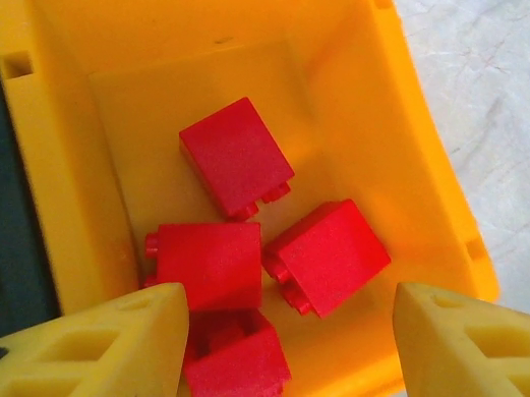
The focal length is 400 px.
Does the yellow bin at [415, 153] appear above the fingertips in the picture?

Yes.

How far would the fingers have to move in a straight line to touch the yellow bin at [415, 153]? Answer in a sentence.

Right now, the yellow bin at [415, 153] is 6.9cm from the gripper tips.

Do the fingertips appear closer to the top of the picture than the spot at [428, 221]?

No.

